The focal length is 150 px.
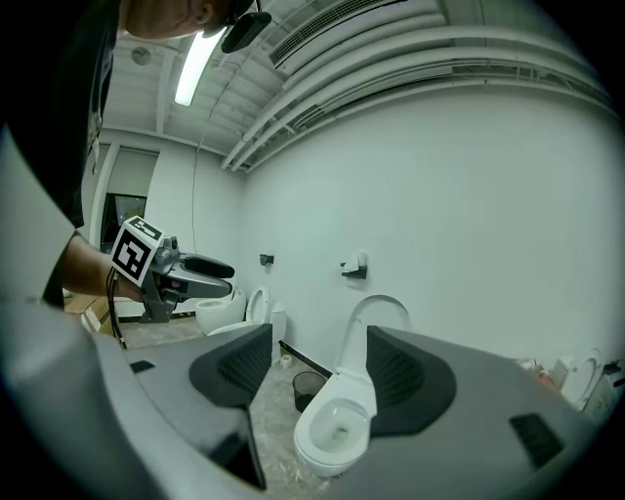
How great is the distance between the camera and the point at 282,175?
5.688 feet

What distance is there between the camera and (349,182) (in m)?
1.131

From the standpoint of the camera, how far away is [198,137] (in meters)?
1.567

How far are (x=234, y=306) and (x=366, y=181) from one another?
2.044 m

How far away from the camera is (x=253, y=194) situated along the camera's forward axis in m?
2.237

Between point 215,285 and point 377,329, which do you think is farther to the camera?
point 215,285

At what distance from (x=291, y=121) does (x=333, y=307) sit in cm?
203.7

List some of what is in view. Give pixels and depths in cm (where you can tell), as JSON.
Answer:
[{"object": "bowl", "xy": [335, 430]}, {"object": "lid", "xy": [358, 337], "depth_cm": 79.0}]

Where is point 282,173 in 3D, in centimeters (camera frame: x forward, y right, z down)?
(173.5, -39.8, -103.5)

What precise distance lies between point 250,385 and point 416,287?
1.001 meters

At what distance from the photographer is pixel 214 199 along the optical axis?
7.117 feet

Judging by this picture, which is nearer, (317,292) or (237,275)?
(317,292)

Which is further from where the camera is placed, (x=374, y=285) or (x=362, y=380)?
(x=374, y=285)

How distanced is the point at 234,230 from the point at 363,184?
2328 mm

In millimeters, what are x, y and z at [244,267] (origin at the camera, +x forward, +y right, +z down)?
(2331, -1156, 222)

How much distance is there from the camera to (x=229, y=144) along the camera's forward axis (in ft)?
6.316

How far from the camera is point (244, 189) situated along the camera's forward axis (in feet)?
8.334

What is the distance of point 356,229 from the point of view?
3.557ft
